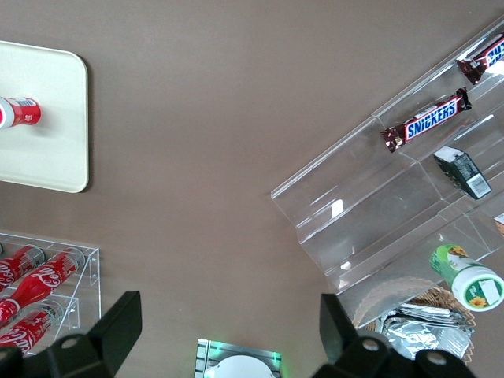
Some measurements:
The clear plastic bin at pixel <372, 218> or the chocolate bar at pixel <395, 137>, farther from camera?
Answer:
the clear plastic bin
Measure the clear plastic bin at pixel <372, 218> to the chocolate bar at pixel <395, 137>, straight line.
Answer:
about 17.1 cm
